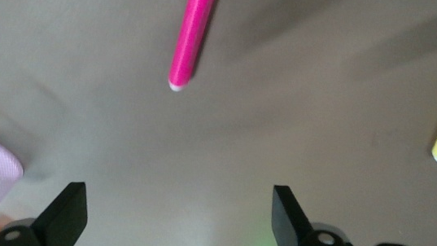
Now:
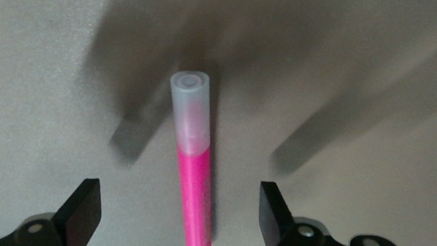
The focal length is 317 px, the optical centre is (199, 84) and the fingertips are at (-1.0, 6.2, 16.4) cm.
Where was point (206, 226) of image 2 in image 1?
[194, 49]
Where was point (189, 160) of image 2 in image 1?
out of view
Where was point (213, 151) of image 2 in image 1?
out of view
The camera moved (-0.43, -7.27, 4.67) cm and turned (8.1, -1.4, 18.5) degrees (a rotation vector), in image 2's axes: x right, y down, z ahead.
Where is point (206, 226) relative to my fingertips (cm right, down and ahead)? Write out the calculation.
Same point in image 1: (194, 49)
Lens distortion: small
With the camera's turn undone = (194, 49) rotated by (-8.1, 1.4, -18.5) degrees = (198, 95)
Parallax in y = 95 − 226 = -131 px
Pixels from centre = 95 − 84 = 11 px
Depth = (focal length × move down − pixels from centre × move ahead) / parallax = (317 × (-7.27) − 11 × 4.67) / (-131) = (-2304.59 − 51.37) / (-131) = -2355.96 / (-131) = 18.0 cm
Right of the camera = (x − centre x) × depth / focal length = (206 − 199) × 18.0 / 317 = 0.4 cm
Down from the camera = (y − centre y) × depth / focal length = (226 − 84) × 18.0 / 317 = 8.1 cm
Offset = (right, down, depth) − fingertips = (0.4, 8.1, 18.0) − (-1.0, 6.2, 16.4) = (1.4, 1.9, 1.6) cm
Is that point where the fingertips would close? no
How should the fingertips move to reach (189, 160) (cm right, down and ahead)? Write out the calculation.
Same point in image 1: out of view, so can't triangulate
Estimated depth ≈ 14.6 cm
Right of the camera = (x − centre x) × depth / focal length = (189 − 199) × 14.6 / 317 = -0.5 cm
Down from the camera = (y − centre y) × depth / focal length = (160 − 84) × 14.6 / 317 = 3.5 cm
Offset = (right, down, depth) − fingertips = (-0.5, 3.5, 14.6) − (-1.0, 6.2, 16.4) = (0.5, -2.7, -1.8) cm
Is that point where the fingertips would close? no
